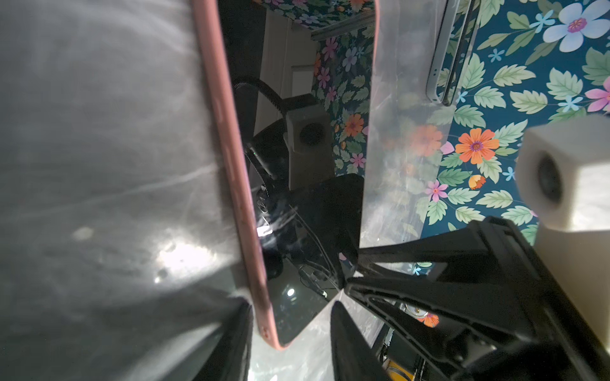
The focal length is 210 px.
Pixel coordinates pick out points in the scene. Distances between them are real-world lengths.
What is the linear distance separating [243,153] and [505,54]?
2.510ft

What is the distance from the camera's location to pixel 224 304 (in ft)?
0.283

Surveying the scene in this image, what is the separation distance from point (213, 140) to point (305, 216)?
59mm

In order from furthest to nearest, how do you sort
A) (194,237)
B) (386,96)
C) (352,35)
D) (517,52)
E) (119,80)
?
(517,52), (386,96), (352,35), (194,237), (119,80)

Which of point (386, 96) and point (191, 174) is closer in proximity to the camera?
point (191, 174)

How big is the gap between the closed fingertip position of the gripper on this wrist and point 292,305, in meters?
0.017

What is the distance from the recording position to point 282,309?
105 mm

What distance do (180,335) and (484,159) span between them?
0.757 meters

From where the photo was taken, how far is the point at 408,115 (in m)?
0.225

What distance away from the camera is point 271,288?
3.81 inches

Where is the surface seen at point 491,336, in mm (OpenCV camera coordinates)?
(98, 66, 105)

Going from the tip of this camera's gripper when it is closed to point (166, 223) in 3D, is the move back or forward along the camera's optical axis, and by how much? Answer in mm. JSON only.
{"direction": "back", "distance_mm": 33}

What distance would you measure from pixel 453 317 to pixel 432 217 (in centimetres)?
66.0

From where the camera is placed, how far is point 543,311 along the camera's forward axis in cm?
10.0

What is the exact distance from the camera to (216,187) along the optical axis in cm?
7.1

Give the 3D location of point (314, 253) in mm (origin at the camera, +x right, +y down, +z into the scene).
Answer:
(11, 32, 117)

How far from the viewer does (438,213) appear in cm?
65.5

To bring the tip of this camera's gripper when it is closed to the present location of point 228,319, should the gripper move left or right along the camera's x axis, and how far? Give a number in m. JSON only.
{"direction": "left", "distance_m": 0.027}

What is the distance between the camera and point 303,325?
0.121 m

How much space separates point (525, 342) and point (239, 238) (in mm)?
138

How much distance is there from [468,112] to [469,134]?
0.056 meters

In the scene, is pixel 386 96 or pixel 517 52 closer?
pixel 386 96

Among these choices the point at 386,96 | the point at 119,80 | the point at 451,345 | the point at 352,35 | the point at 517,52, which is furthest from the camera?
the point at 517,52

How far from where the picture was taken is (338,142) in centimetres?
11.4

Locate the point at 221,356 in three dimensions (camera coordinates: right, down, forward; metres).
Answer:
(-0.022, 0.046, 0.064)

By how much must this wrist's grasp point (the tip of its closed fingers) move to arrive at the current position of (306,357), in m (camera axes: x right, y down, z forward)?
(0.011, 0.070, 0.072)
